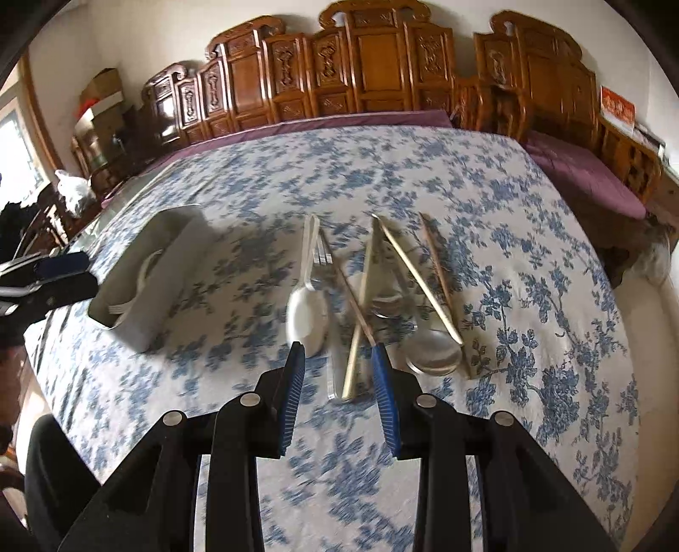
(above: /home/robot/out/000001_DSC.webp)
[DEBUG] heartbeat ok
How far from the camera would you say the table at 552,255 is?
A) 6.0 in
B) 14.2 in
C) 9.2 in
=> C
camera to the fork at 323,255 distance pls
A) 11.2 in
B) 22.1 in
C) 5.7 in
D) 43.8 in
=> A
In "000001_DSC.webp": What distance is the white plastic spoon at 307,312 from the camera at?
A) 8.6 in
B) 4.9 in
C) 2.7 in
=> A
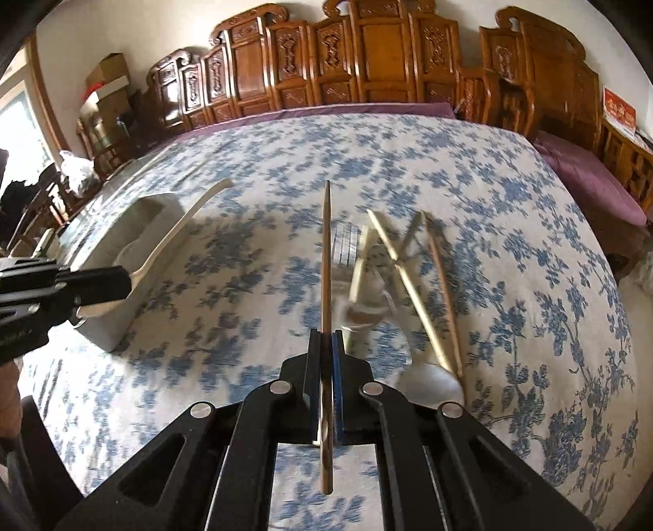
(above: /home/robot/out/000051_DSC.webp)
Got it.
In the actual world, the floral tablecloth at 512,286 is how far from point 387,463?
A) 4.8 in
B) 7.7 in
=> B
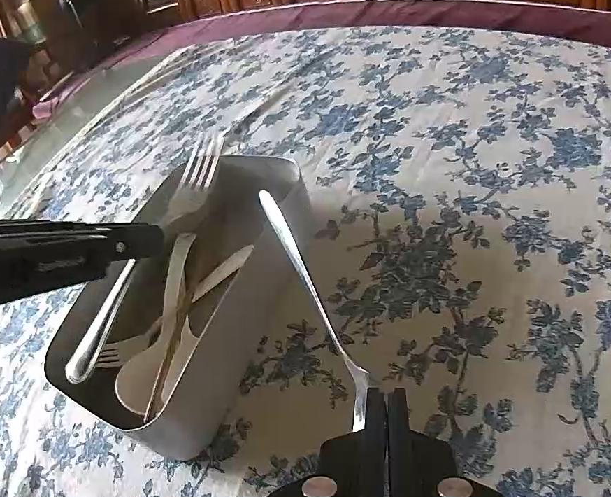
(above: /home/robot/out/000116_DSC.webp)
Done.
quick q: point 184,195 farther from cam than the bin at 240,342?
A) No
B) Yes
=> B
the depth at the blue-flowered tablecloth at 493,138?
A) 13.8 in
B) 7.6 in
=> A
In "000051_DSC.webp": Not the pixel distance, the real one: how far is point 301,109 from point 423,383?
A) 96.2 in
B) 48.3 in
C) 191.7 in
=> B
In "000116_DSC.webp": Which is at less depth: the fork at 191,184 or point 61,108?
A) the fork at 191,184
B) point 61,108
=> A
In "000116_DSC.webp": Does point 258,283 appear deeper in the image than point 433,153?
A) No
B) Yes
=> A
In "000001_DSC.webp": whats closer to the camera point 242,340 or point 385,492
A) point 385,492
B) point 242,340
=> A
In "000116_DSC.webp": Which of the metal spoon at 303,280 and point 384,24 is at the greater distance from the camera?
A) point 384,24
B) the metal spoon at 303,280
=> A
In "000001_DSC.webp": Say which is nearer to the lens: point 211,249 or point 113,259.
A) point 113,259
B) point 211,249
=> B
